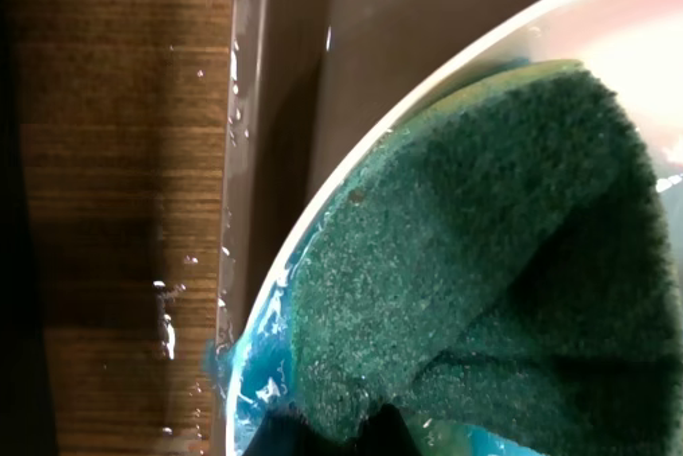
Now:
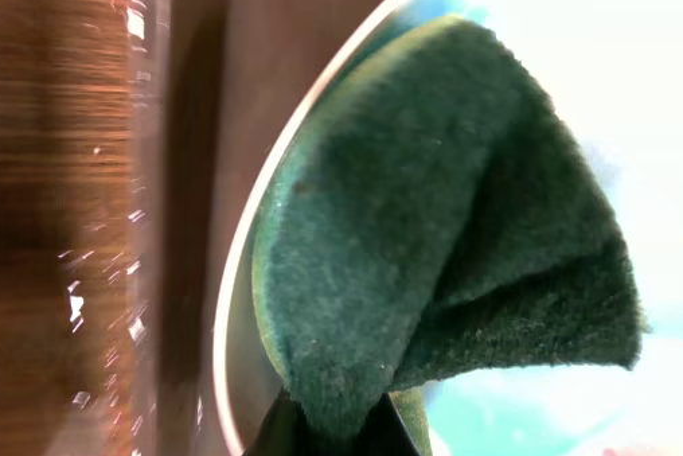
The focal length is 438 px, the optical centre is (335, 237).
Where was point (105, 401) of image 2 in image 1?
[189, 437]
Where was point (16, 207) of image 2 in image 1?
[125, 241]
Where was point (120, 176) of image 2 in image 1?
[216, 214]
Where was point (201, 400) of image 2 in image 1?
hidden
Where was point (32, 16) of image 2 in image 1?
[150, 68]
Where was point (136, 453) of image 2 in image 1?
out of view
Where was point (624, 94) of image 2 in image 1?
out of view
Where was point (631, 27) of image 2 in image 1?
out of view
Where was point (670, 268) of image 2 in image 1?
out of view
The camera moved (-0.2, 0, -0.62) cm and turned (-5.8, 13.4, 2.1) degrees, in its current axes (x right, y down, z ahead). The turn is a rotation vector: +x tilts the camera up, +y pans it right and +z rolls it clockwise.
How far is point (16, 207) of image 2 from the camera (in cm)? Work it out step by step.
Same point in image 1: (125, 241)
Lens distortion: small
Without the rotation = (125, 241) rotated by (5.8, -13.4, -2.1) degrees = (-22, 204)
Disparity in x = -22 - 16 = -38 px
Pixels from centre = -22 - 335 = -357 px
Depth = (focal length · move right - pixels from centre · move ahead) / disparity = (438 · (-0.2) - (-357) · (-0.62)) / (-38) = (-87.6 - 221.34) / (-38) = -308.94 / (-38) = 8.1 cm
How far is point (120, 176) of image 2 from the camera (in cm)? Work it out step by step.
Same point in image 1: (216, 214)
Lens distortion: small
Without the rotation = (216, 214) rotated by (5.8, -13.4, -2.1) degrees = (92, 171)
Disparity in x = 92 - 120 = -28 px
Pixels from centre = 92 - 335 = -243 px
Depth = (focal length · move right - pixels from centre · move ahead) / disparity = (438 · (-0.2) - (-243) · (-0.62)) / (-28) = (-87.6 - 150.66) / (-28) = -238.26 / (-28) = 8.5 cm
